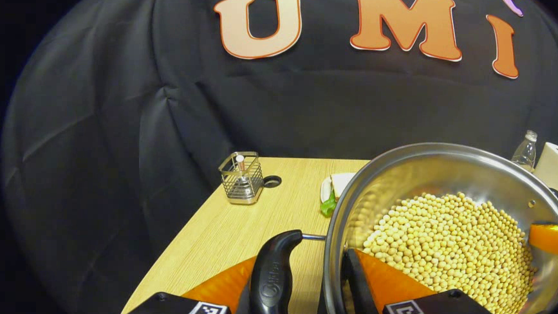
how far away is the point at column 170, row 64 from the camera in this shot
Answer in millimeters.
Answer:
About 611 mm.
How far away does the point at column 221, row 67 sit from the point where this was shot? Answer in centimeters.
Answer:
It's about 58.9 cm away.
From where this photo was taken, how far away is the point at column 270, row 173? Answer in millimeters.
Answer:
Estimated at 597 mm.
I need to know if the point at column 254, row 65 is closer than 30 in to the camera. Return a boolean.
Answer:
true
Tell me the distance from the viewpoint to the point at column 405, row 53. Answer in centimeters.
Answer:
It's 39.0 cm away.
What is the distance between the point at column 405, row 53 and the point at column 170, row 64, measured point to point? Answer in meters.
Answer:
About 0.761 m apart.
